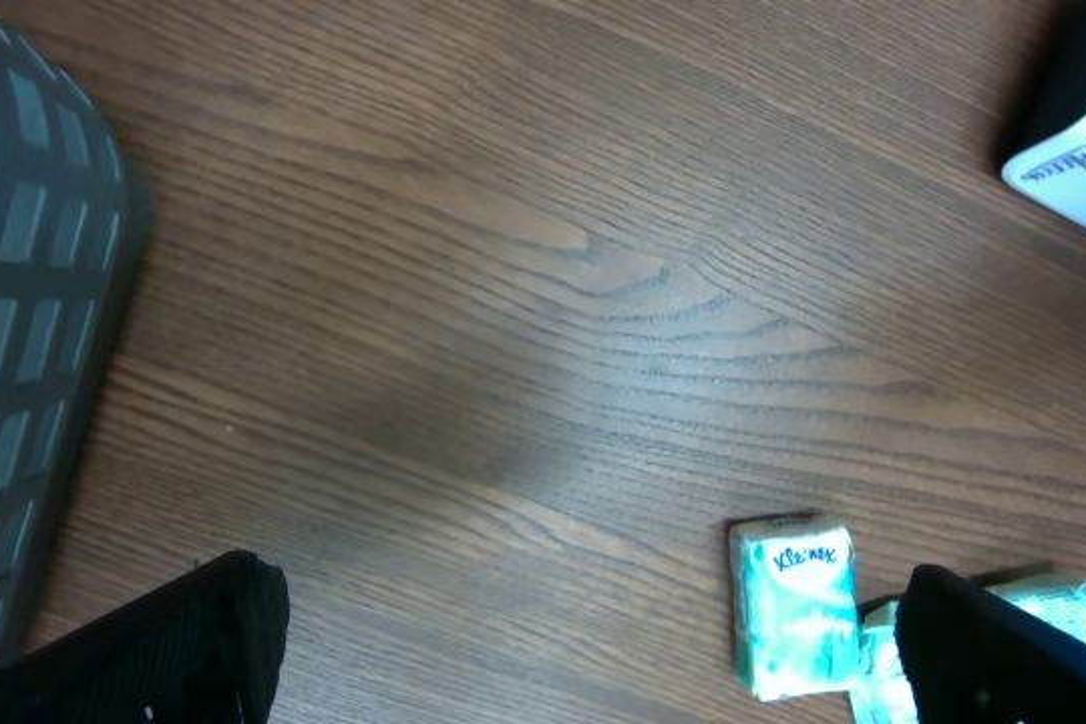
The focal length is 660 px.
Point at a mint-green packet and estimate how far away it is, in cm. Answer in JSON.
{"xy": [791, 552], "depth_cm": 28.5}
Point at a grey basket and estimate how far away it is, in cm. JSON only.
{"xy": [45, 202], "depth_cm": 18.3}
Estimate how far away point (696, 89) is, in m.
0.30
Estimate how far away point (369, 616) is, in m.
0.29
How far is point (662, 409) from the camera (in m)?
0.30
